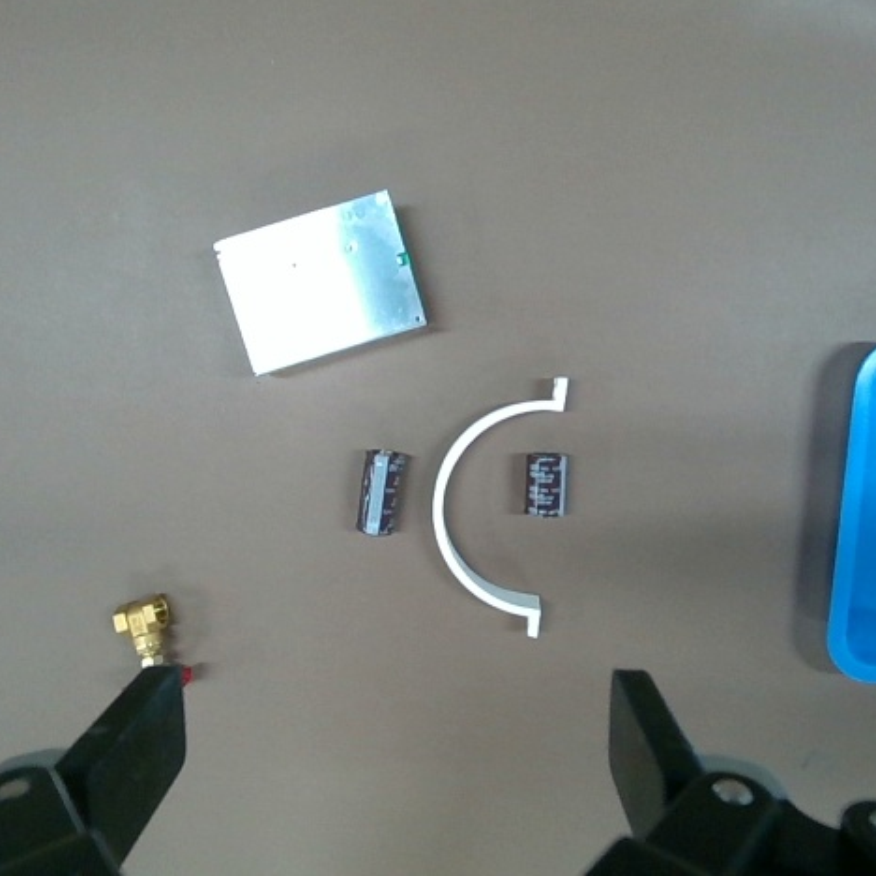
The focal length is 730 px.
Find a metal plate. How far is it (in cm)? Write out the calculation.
Location: (321, 281)
Opposite edges: (234, 309), (408, 257)
Size in the image = √((408 − 234)² + (309 − 257)²) = 182 px
Physical size ≈ 13.0 cm
Distance from the camera = focal length × physical size ÷ size in the image = 730 × 13.0 ÷ 182 = 52.1 cm
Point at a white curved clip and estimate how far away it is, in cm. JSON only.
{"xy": [517, 603], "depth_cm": 55.5}
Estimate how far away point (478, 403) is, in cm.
56.3
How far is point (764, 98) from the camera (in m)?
0.540
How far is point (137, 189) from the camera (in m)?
0.548
